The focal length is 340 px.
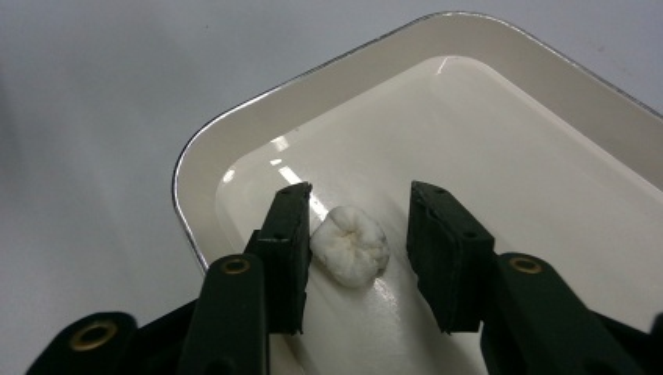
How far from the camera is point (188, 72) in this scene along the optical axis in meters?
0.163

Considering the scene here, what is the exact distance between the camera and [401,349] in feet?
0.315

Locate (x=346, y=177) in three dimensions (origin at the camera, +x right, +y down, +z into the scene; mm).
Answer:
(6, -4, 126)

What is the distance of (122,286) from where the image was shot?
0.111 meters

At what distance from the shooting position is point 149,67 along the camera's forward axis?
166mm

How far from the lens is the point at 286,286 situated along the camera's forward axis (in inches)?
2.76

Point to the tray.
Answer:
(235, 124)

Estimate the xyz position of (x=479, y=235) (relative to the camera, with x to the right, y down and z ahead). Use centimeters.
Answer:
(2.9, 0.9, 6.6)

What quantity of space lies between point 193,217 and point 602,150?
150mm

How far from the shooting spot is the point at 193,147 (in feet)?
0.383

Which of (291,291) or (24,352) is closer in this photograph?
(291,291)

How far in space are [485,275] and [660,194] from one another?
3.93 inches

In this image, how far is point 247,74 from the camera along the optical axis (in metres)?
0.161

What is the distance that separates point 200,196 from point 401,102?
0.089m

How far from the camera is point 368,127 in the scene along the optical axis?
13.9 cm

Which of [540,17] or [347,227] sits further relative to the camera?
[540,17]

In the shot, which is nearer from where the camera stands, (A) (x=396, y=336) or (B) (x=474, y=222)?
(B) (x=474, y=222)

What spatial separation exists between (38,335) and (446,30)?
189 mm
